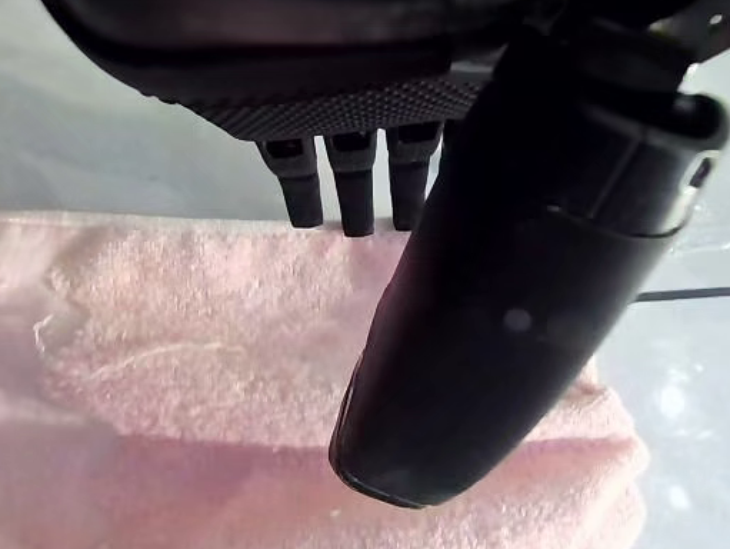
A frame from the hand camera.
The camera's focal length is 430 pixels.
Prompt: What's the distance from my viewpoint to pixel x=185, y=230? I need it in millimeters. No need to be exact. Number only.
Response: 212

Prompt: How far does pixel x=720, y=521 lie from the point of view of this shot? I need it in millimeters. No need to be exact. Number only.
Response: 265

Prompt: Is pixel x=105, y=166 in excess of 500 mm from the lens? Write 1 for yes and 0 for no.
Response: 0

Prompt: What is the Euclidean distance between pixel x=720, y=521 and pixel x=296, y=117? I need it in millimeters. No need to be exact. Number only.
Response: 360

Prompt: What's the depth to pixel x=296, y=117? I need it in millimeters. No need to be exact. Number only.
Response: 72

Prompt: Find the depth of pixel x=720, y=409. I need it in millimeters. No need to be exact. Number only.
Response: 276

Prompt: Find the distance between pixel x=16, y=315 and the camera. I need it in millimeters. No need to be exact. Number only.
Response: 193

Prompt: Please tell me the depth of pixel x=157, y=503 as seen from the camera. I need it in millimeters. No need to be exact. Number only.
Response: 181

